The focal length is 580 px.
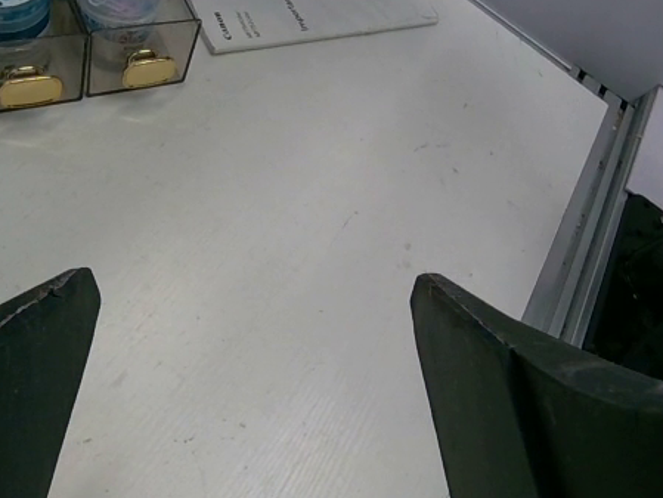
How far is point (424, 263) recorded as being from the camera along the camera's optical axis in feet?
1.510

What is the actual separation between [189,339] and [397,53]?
1.145 feet

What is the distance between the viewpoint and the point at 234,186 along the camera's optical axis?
0.421 metres

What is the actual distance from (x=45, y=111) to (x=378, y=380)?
0.976ft

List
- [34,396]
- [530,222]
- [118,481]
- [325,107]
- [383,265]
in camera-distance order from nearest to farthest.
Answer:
[34,396] < [118,481] < [383,265] < [325,107] < [530,222]

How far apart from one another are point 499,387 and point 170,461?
276 mm

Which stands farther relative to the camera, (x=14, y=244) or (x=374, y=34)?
(x=374, y=34)

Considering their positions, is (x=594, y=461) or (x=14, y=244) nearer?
(x=594, y=461)

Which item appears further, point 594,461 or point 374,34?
point 374,34

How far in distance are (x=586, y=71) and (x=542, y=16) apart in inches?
3.38

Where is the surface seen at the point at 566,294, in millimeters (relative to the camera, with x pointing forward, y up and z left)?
(506, -38, -195)

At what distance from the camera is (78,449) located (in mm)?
310

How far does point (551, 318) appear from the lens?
488mm

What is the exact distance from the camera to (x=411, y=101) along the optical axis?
0.535 metres

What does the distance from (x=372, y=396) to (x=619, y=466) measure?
0.338 meters

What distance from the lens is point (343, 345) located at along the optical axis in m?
0.403

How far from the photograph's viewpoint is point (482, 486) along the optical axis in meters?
0.106

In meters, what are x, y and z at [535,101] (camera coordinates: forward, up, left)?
(0.607, 0.151, -0.207)

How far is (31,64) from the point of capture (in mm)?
346

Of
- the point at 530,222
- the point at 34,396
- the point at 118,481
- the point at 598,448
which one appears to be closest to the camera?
the point at 598,448

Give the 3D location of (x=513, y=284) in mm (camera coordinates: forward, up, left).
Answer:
(487, -28, -146)

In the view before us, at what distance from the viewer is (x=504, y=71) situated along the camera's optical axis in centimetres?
60.9

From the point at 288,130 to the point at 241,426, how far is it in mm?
232
